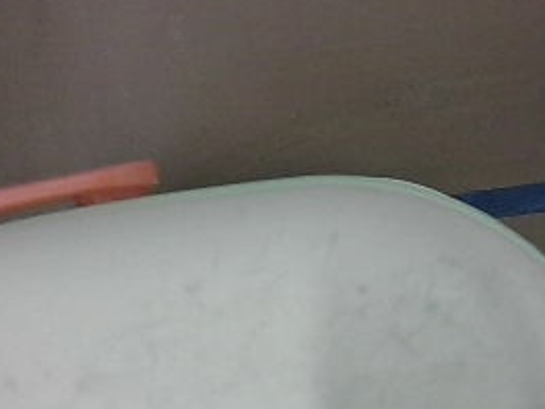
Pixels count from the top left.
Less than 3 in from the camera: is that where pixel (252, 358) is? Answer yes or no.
no

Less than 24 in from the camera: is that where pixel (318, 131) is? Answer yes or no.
yes

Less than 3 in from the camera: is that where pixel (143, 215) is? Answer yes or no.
no

